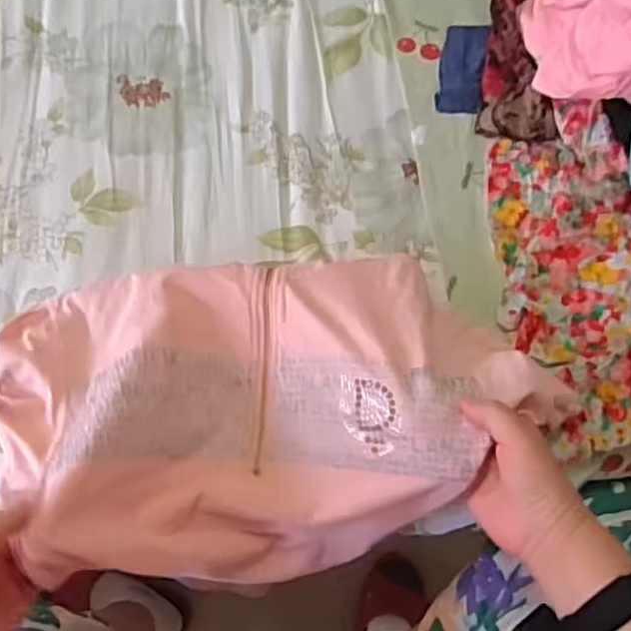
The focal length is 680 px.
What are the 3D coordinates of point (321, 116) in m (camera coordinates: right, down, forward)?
(0.003, -0.188, 0.712)

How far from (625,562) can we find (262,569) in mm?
308

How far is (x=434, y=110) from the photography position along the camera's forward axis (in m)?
0.721

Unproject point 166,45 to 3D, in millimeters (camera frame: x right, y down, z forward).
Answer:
(-157, -270, 747)

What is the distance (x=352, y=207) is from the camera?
0.667 m

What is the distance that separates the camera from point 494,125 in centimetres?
71.1

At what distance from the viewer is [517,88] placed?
72.6 centimetres

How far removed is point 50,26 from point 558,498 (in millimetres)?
681

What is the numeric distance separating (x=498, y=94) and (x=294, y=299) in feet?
1.039

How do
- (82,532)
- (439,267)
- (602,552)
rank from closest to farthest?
1. (602,552)
2. (82,532)
3. (439,267)

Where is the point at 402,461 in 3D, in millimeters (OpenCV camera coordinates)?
(64, 112, 504)

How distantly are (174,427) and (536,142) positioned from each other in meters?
0.440

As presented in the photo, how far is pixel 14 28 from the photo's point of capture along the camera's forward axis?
0.754 m

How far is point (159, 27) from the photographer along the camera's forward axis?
0.757m

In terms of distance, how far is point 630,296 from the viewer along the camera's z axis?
2.057ft

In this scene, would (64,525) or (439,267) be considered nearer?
(64,525)

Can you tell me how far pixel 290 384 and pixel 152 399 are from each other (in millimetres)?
112

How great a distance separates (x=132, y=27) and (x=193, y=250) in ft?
0.900

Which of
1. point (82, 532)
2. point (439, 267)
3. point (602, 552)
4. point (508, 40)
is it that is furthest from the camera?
point (508, 40)

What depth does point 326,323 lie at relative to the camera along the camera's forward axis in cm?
55.0

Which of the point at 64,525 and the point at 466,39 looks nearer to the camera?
the point at 64,525

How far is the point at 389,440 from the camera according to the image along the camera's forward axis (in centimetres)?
50.7

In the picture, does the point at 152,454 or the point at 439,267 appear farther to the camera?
the point at 439,267
